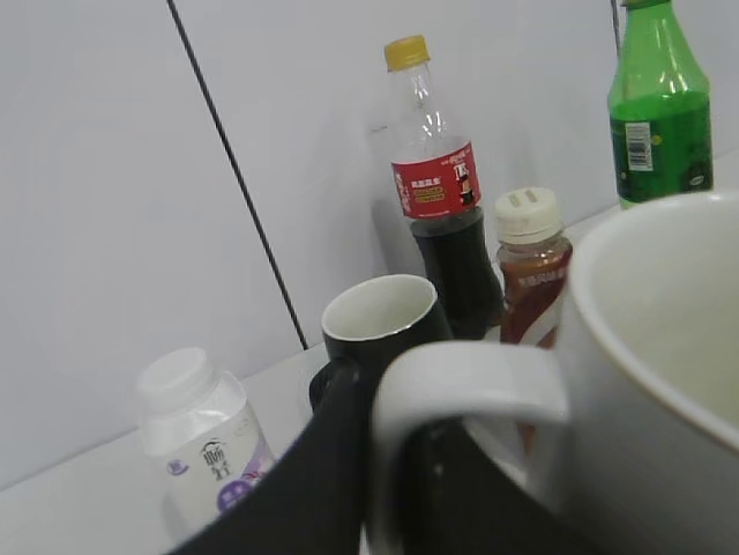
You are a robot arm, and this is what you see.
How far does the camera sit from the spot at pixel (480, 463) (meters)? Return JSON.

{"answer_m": 0.083}

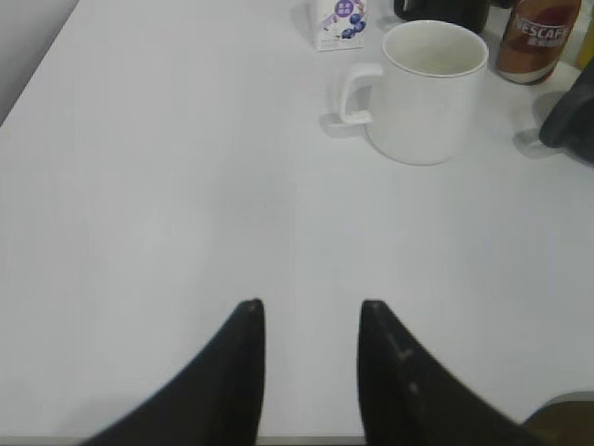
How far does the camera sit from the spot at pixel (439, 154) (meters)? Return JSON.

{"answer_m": 0.406}

